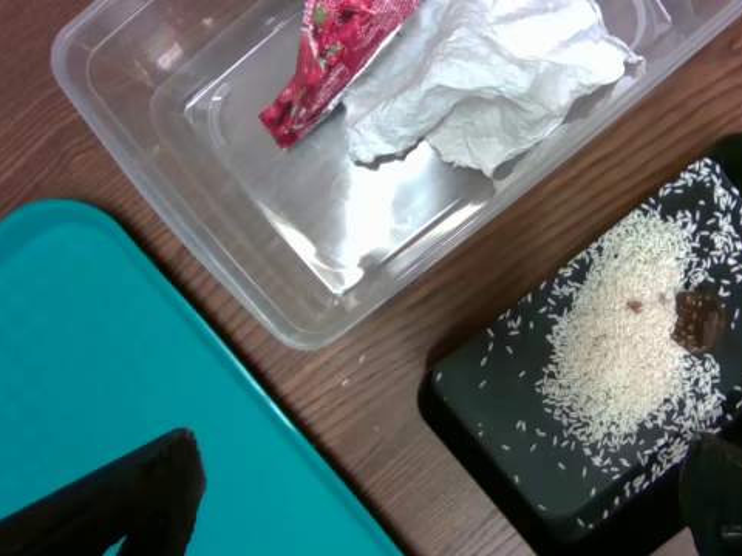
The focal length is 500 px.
From the wrist camera's point of view, how high or low is the red wrapper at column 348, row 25 relative to the gripper's aim? up: 8.3cm
How far forward of the tool tip is the red wrapper, along the tool axis? around 24.6cm
Is the red wrapper to your left, gripper-wise? (yes/no) yes
